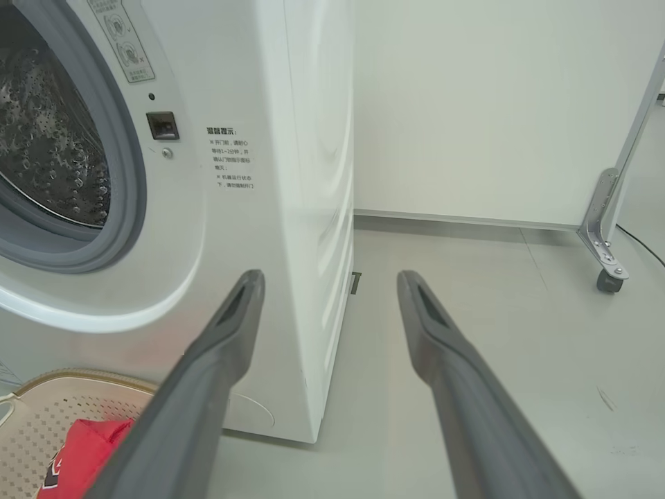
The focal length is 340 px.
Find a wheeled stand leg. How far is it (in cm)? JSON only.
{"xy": [614, 274], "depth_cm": 69.3}
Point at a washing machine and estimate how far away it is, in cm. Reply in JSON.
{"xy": [112, 134], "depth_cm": 26.1}
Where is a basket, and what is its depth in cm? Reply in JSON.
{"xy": [72, 394], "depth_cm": 45.6}
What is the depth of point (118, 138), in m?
0.262
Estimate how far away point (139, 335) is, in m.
0.380
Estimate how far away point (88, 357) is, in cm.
43.2
